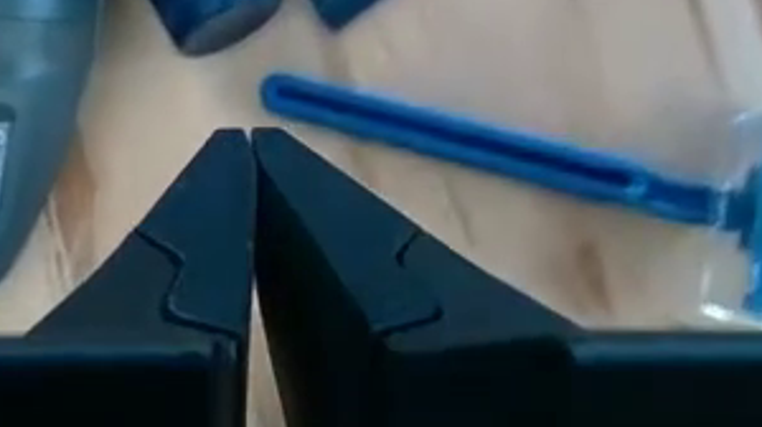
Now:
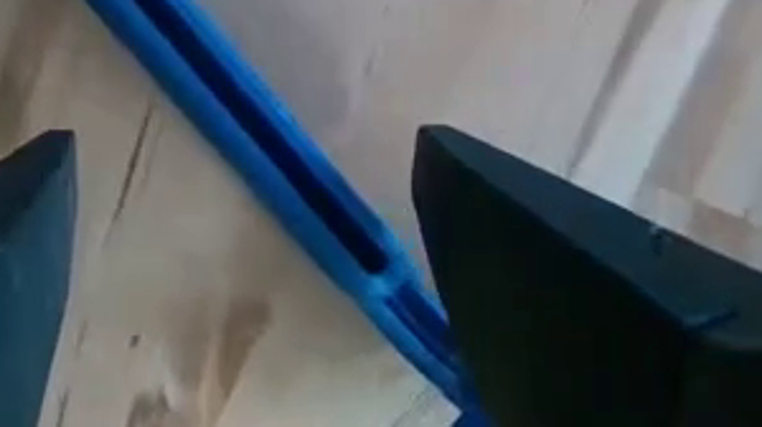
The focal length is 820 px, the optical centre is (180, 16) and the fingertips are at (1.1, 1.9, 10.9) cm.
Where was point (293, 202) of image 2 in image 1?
[557, 176]
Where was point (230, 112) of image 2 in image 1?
[485, 151]
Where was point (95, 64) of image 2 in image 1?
[403, 171]
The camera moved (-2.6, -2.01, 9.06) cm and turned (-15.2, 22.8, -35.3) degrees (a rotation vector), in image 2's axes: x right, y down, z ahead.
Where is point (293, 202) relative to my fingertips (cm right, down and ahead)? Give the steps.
Match in image 1: (557, 176)
Lens distortion: small
With the camera's turn undone = (557, 176) rotated by (15.2, -22.8, 35.3) degrees = (138, 38)
Parallax in y = 38 - 202 = -164 px
Pixels from centre = 38 - 16 = 22 px
Depth = (focal length × move down - pixels from centre × move ahead) / parallax = (820 × (-2.01) - 22 × 9.06) / (-164) = (-1648.2 - 199.32) / (-164) = -1847.52 / (-164) = 11.3 cm
Right of the camera = (x - centre x) × depth / focal length = (293 - 180) × 11.3 / 820 = 1.6 cm
Down from the camera = (y - centre y) × depth / focal length = (202 - 16) × 11.3 / 820 = 2.6 cm
From the fingertips = (right, down, depth) - fingertips = (1.6, 2.6, 11.3) - (1.1, 1.9, 10.9) = (0.5, 0.7, 0.4) cm
If I closed now, would that point be between the fingertips? yes
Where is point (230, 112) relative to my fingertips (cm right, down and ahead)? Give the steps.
Match in image 1: (485, 151)
Lens distortion: small
With the camera's turn undone = (485, 151) rotated by (15.2, -22.8, 35.3) degrees = (101, -13)
Parallax in x = 101 - 230 = -129 px
Pixels from centre = 101 - 180 = -79 px
Depth = (focal length × move right - pixels from centre × move ahead) / parallax = (820 × (-2.6) - (-79) × 9.06) / (-129) = (-2132 - (-715.74)) / (-129) = -1416.26 / (-129) = 11.0 cm
Right of the camera = (x - centre x) × depth / focal length = (230 - 180) × 11.0 / 820 = 0.7 cm
Down from the camera = (y - centre y) × depth / focal length = (112 - 16) × 11.0 / 820 = 1.3 cm
From the fingertips = (right, down, depth) - fingertips = (0.7, 1.3, 11.0) - (1.1, 1.9, 10.9) = (-0.4, -0.6, 0.1) cm
If I closed now, would that point be between the fingertips? yes
